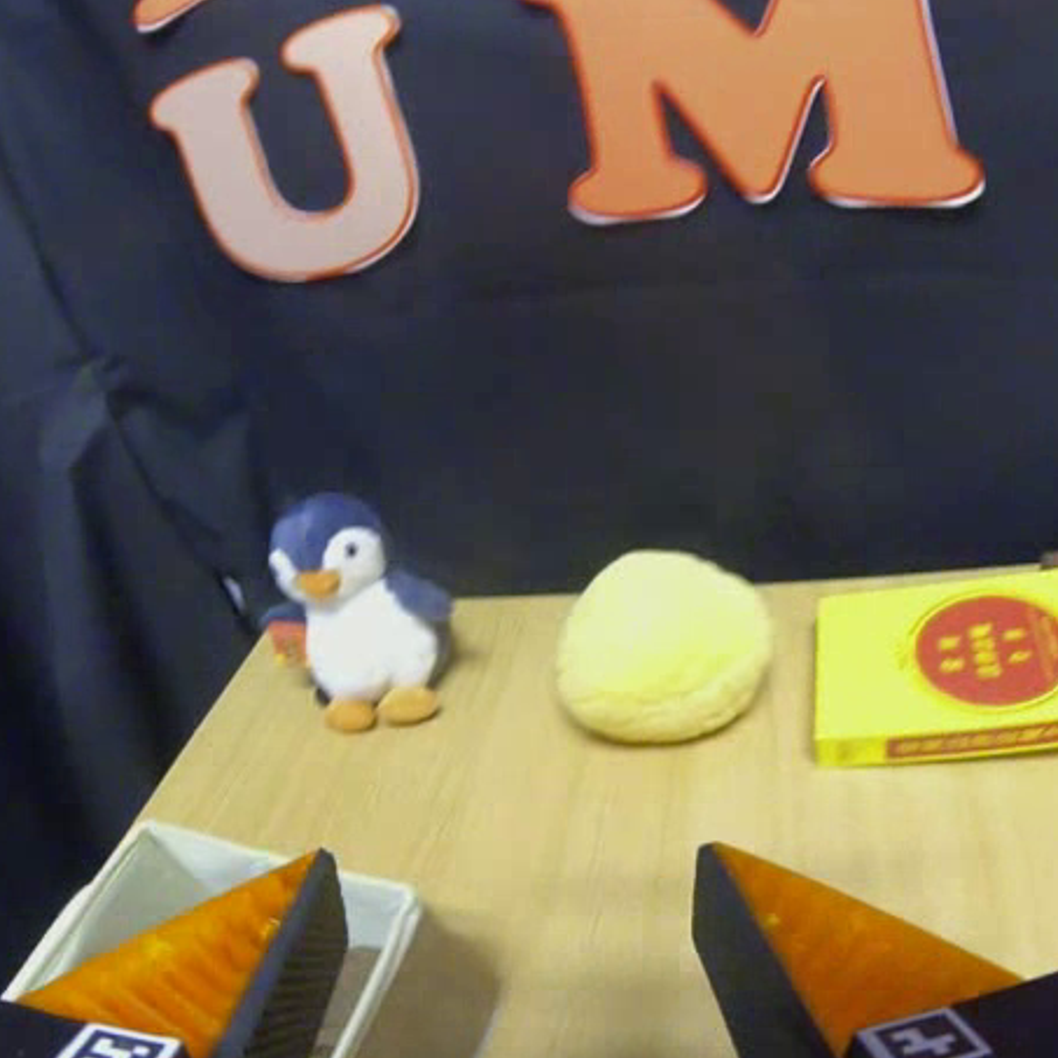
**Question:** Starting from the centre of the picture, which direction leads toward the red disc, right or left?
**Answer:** Right

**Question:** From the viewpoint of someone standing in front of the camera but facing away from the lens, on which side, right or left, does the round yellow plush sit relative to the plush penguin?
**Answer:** Right

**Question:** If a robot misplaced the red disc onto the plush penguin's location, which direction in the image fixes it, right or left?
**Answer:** Right

